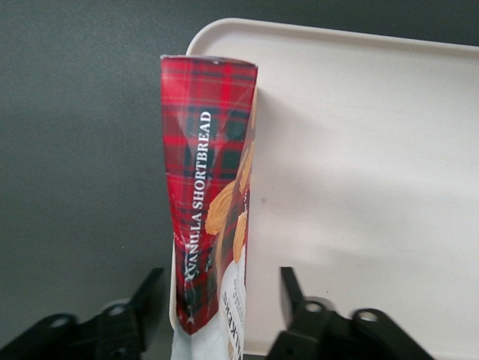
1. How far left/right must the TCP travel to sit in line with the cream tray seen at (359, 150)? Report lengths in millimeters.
Right 105 millimetres.
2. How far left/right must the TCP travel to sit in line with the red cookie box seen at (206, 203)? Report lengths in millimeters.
Left 3 millimetres.
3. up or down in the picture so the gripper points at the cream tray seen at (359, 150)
Up.
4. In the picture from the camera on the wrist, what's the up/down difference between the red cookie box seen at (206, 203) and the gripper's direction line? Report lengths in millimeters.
Up 50 millimetres.
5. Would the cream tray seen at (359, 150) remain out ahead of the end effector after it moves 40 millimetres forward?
Yes.
